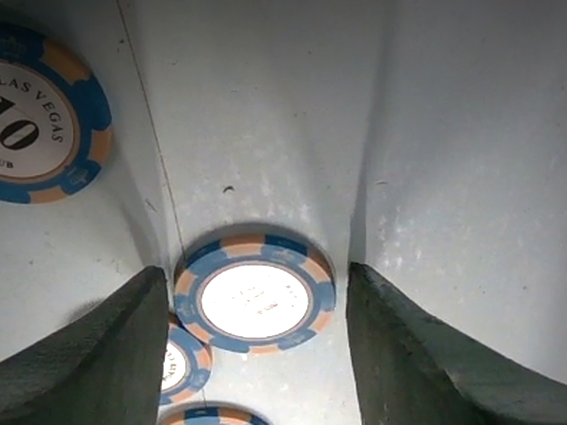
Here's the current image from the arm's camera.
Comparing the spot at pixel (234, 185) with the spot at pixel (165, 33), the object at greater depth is the spot at pixel (234, 185).
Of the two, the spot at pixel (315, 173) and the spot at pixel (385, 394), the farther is the spot at pixel (315, 173).
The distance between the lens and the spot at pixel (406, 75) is five inches.
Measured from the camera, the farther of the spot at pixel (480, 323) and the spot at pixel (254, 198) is the spot at pixel (480, 323).
